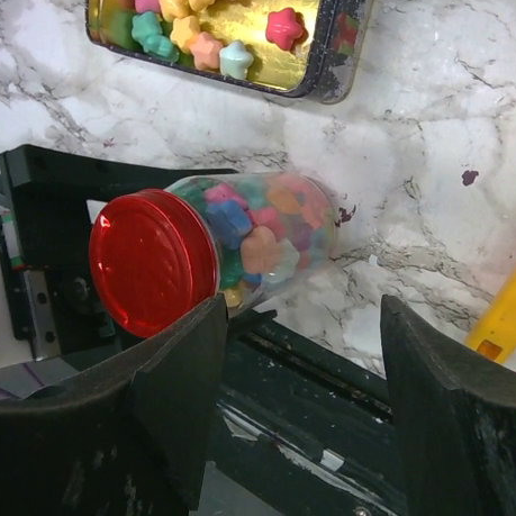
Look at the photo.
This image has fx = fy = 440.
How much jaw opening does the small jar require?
around 7.0 cm
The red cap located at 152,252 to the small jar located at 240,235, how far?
around 3.9 cm
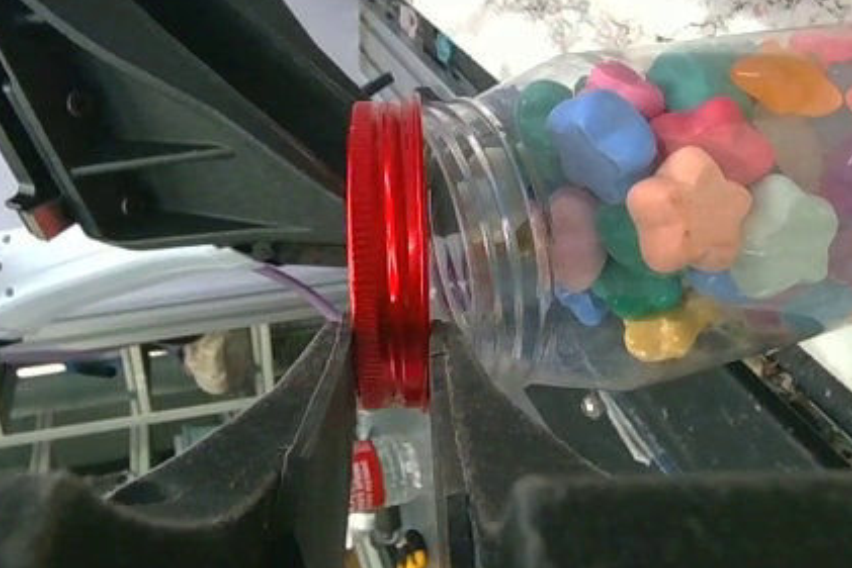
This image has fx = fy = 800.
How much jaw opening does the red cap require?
around 1.3 cm
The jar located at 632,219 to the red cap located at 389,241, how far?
around 4.4 cm
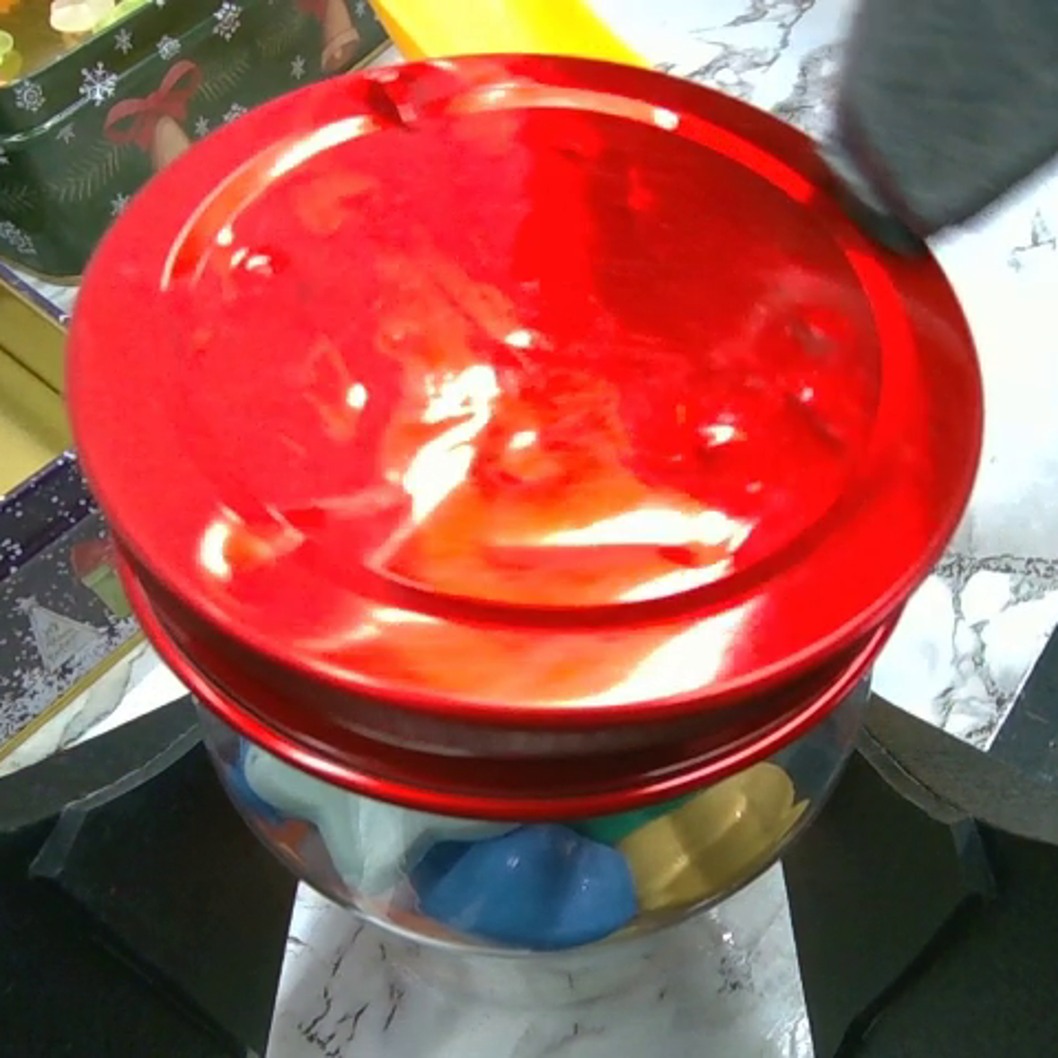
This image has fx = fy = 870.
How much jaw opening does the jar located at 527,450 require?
around 6.3 cm
